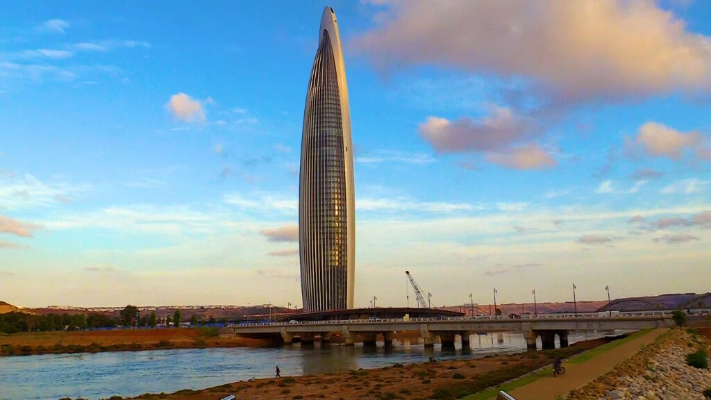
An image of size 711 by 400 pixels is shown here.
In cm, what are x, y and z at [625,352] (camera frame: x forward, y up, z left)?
(5219, -1466, -2602)

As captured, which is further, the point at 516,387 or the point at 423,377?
the point at 423,377

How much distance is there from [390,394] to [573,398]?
14.6 meters

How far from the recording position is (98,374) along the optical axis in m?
77.1

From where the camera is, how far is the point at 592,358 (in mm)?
50156

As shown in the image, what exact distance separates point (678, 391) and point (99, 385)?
58858 millimetres

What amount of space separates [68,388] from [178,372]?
58.8 feet

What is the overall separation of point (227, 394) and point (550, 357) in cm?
3998

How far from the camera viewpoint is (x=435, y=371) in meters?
56.6

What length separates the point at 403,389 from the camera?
139 feet

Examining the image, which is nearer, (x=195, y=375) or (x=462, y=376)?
(x=462, y=376)

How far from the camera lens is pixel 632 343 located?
63.2 metres

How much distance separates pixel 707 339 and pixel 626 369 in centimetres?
4031

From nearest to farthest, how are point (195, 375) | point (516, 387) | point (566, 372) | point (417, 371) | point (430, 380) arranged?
1. point (516, 387)
2. point (566, 372)
3. point (430, 380)
4. point (417, 371)
5. point (195, 375)

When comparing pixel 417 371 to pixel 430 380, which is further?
pixel 417 371

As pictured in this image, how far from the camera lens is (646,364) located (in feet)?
146

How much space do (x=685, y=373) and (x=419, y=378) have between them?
73.0 ft

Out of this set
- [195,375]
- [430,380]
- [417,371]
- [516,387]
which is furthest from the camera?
[195,375]

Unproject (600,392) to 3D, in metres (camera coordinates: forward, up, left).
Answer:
(32.00, -11.32, -14.44)

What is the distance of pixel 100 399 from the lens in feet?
163

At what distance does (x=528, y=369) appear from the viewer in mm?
51094

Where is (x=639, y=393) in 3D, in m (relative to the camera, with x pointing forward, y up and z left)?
(34.03, -12.13, -17.84)

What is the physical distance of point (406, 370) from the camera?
198 ft
